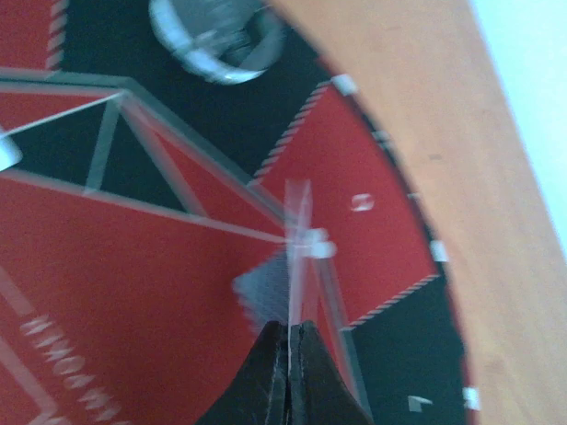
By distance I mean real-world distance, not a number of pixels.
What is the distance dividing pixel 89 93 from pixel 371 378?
186 millimetres

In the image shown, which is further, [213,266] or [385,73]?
[385,73]

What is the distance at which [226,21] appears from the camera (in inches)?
6.90

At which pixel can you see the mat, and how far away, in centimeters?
[131,288], 13.2 centimeters

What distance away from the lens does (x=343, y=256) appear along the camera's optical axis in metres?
0.194

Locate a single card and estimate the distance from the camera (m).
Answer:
(294,228), 0.179 m

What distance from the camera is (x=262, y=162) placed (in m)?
0.177

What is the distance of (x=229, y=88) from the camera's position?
0.175 metres

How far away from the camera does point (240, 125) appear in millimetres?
174

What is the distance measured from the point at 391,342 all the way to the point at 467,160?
178 mm

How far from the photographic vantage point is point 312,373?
6.4 centimetres

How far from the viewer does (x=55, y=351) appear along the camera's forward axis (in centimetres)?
11.5

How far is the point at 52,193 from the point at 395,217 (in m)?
0.182

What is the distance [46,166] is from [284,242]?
101mm

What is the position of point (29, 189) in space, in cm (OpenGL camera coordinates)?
(-8.5, 0.8, -12.0)

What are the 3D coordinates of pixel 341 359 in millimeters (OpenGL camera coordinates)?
(29, -73, -179)

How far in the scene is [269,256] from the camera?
16.8cm

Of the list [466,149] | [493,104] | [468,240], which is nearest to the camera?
[468,240]

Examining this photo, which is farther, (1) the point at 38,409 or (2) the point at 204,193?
(2) the point at 204,193
